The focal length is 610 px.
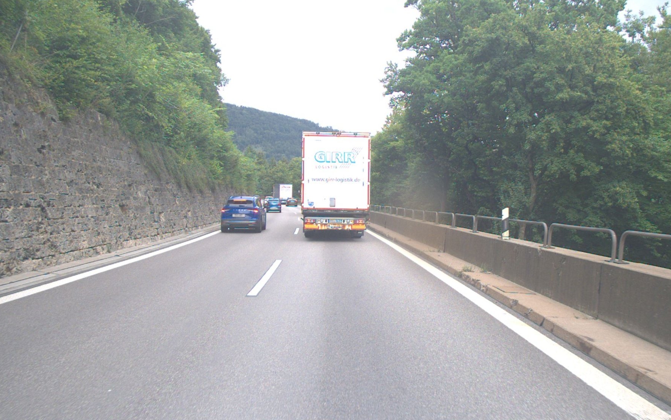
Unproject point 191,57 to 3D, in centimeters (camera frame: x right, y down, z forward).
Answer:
(-524, -528, 2234)

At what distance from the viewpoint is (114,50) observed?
1960 cm

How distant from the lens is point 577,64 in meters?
23.2

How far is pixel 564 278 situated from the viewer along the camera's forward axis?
29.8 feet

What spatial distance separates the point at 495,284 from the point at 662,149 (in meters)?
18.8

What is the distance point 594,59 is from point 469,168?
66.1 ft

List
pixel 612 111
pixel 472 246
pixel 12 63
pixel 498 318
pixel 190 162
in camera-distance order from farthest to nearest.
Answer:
1. pixel 190 162
2. pixel 612 111
3. pixel 472 246
4. pixel 12 63
5. pixel 498 318

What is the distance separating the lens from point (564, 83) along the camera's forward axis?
2348 cm

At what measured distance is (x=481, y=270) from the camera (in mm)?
12987

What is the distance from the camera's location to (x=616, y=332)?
691 centimetres

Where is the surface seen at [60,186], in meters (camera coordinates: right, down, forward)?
(-6.46, -0.52, 14.54)

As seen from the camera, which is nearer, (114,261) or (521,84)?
(114,261)

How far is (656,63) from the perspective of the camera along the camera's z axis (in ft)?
103

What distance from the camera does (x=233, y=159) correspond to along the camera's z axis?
46526 mm

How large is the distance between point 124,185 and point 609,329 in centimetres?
1558

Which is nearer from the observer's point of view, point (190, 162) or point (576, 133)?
point (576, 133)

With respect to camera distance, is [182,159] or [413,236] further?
[182,159]

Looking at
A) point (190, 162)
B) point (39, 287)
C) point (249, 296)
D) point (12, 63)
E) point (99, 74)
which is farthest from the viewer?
point (190, 162)

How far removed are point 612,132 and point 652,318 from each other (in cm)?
1915

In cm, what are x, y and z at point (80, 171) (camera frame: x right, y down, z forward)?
(-654, -95, 1581)

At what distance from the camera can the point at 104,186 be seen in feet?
56.9

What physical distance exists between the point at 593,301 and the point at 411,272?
5.84 m

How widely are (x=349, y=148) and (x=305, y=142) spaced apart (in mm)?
1600
